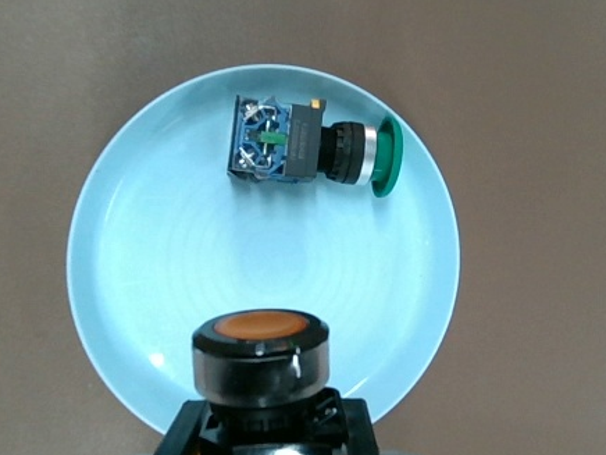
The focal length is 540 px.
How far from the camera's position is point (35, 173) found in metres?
0.242

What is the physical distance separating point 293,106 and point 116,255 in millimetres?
106

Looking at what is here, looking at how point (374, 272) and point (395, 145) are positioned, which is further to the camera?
point (374, 272)

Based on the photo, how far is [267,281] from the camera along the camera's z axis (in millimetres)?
263

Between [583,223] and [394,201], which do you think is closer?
[394,201]

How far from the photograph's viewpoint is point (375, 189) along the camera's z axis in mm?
262

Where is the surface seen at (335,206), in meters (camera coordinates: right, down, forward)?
(0.016, -0.010, 0.269)

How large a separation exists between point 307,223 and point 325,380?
0.431 feet

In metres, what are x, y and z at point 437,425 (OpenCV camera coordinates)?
(0.072, 0.106, 0.287)

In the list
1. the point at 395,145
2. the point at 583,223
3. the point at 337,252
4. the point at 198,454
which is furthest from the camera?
the point at 583,223

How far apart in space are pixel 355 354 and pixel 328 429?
0.449 ft

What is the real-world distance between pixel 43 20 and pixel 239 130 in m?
0.103

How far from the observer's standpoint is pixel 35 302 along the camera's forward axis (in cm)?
24.4

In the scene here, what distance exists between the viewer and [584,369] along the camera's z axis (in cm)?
30.4

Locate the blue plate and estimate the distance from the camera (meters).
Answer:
(160, 269), 0.253 meters

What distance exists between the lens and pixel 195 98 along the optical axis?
0.797 ft

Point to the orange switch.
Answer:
(260, 352)

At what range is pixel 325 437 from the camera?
134 mm

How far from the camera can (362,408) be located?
15.3 cm
